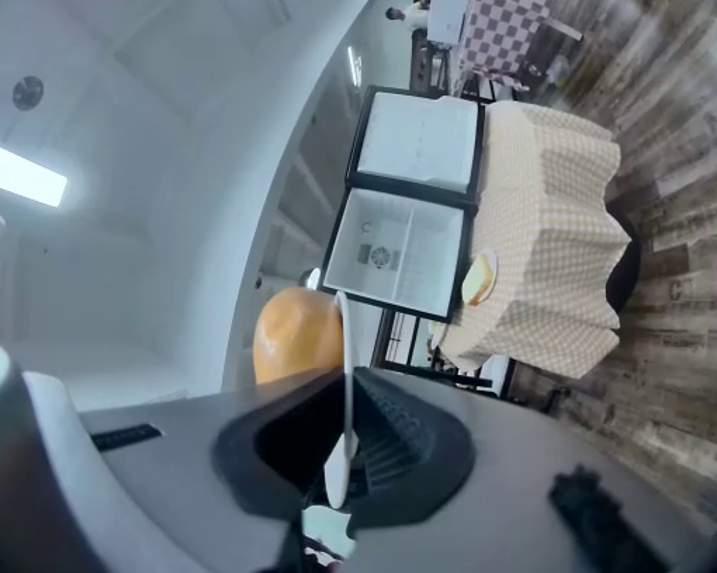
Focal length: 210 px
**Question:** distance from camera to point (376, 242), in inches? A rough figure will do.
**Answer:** The depth of point (376, 242) is 36 in.

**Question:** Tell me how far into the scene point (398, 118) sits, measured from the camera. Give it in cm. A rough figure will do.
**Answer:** The camera is separated from point (398, 118) by 61 cm.

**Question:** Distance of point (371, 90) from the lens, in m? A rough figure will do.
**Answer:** Looking through the camera, point (371, 90) is about 0.60 m away.

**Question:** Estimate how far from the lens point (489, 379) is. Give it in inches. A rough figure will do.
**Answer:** Looking through the camera, point (489, 379) is about 57 in away.

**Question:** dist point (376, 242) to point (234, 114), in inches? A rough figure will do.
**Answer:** A straight line from point (376, 242) to point (234, 114) would be 99 in long.

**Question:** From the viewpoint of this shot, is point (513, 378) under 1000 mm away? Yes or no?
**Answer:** no

